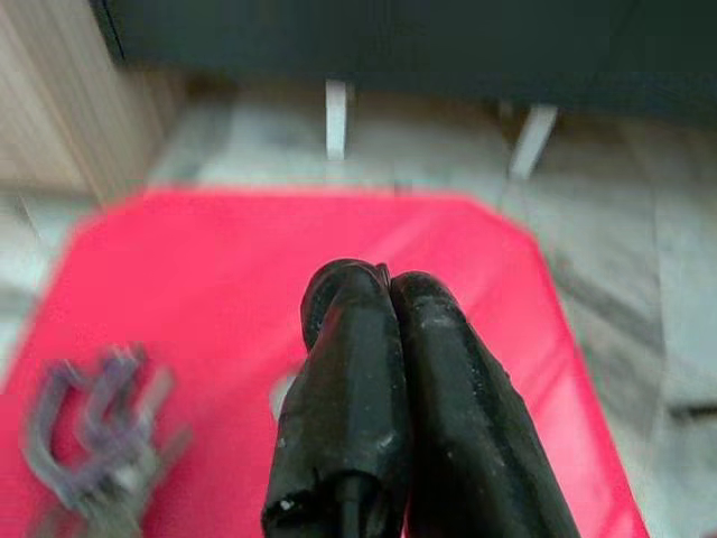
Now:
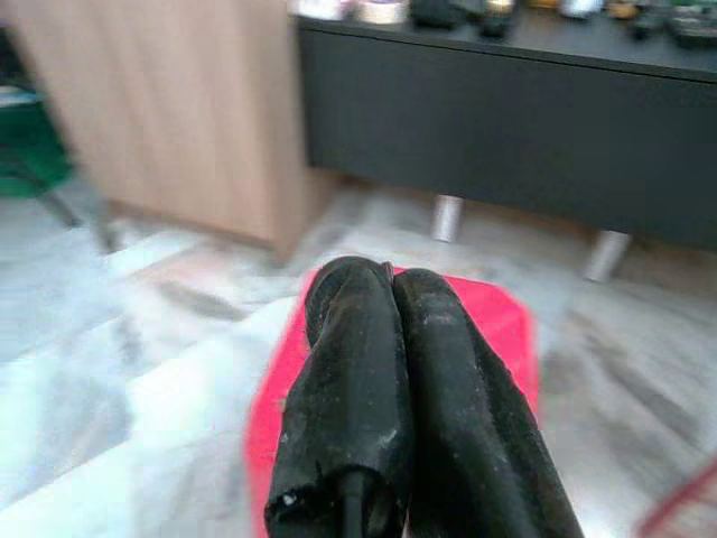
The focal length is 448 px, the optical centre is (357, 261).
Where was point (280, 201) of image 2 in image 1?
[84, 122]
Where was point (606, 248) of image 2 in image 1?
[532, 136]
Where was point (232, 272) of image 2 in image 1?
[41, 242]
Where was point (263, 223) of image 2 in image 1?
[67, 162]
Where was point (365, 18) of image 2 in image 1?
out of view
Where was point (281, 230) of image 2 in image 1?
[100, 168]
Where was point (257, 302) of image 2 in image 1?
hidden
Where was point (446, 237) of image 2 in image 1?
[342, 151]
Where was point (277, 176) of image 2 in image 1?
[63, 80]
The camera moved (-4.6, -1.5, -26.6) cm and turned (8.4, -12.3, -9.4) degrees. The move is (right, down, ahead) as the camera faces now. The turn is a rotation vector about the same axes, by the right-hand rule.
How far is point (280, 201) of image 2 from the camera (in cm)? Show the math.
Match in image 1: (84, 122)
Lens distortion: small
Without the rotation = (84, 122) rotated by (-8.4, 12.3, 9.4) degrees = (226, 171)
Parallax in x = 226 - 280 = -54 px
Pixels from centre = 226 - 357 = -131 px
Depth = (focal length × move right - pixels from centre × move ahead) / parallax = (448 × (-4.6) - (-131) × (-26.6)) / (-54) = (-2060.8 - 3484.6) / (-54) = -5545.4 / (-54) = 102.7 cm
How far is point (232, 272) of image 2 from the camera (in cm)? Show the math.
Match in image 1: (41, 242)
Lens distortion: small
Without the rotation = (41, 242) rotated by (-8.4, 12.3, 9.4) degrees = (169, 268)
Parallax in x = 169 - 232 = -63 px
Pixels from centre = 169 - 357 = -188 px
Depth = (focal length × move right - pixels from centre × move ahead) / parallax = (448 × (-4.6) - (-188) × (-26.6)) / (-63) = (-2060.8 - 5000.8) / (-63) = -7061.6 / (-63) = 112.1 cm
